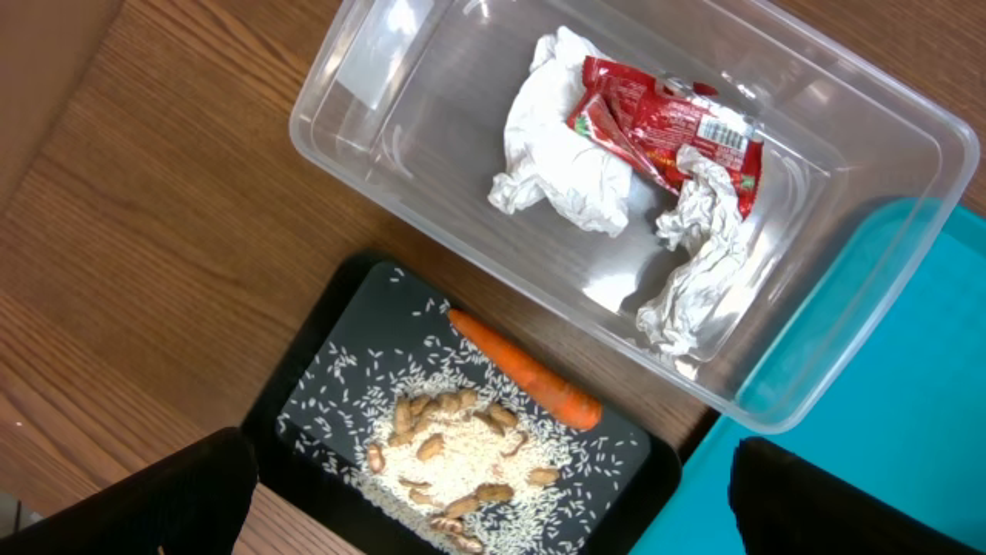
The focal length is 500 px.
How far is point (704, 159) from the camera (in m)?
0.307
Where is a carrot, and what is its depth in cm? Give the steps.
Location: (566, 401)
Edge pixels: (456, 329), (597, 423)
Span in pixels = √((597 − 456)² + (423 − 329)²) = 169 px
True span ≈ 11.8 cm
Depth = focal length × true span / span in pixels = 500 × 11.8 / 169 = 34.9 cm
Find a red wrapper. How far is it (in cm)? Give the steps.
Location: (644, 114)
Edge pixels: (579, 102), (762, 163)
Span in pixels = √((762 − 579)² + (163 − 102)²) = 193 px
True span ≈ 12.4 cm
Depth = focal length × true span / span in pixels = 500 × 12.4 / 193 = 32.1 cm
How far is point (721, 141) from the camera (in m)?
0.318
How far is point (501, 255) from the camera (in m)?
0.365
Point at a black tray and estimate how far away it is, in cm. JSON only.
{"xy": [375, 298], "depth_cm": 37.3}
